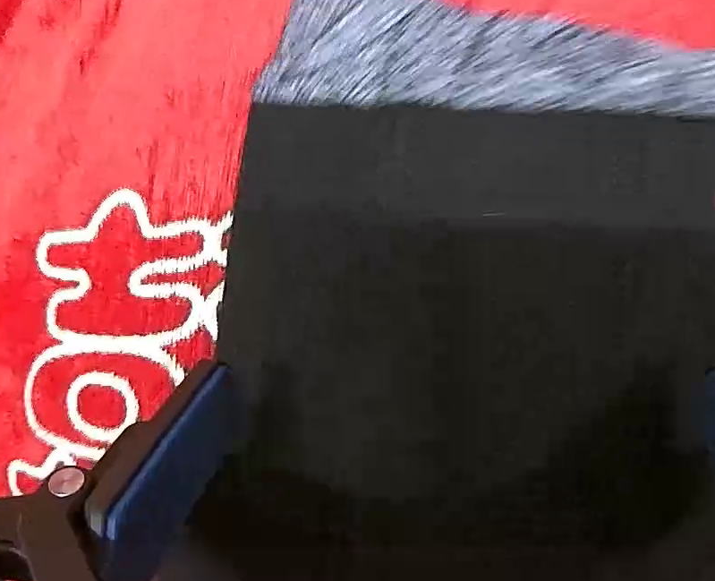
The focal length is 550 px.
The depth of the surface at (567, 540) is 11.5 centimetres.
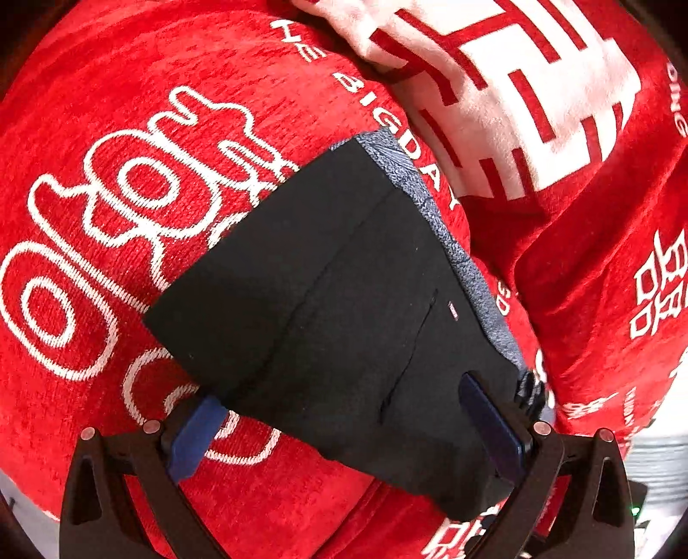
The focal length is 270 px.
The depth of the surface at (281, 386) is 10.6 centimetres.
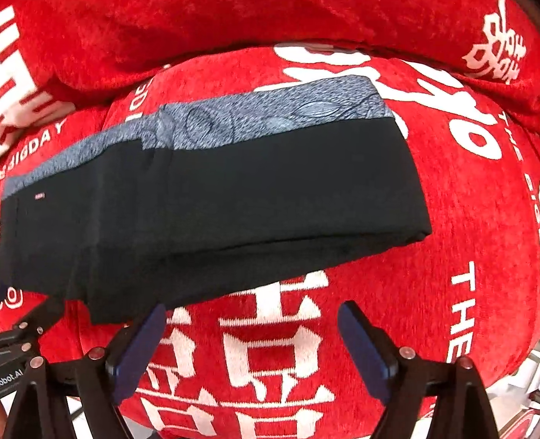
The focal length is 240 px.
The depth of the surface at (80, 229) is 20.7 centimetres.
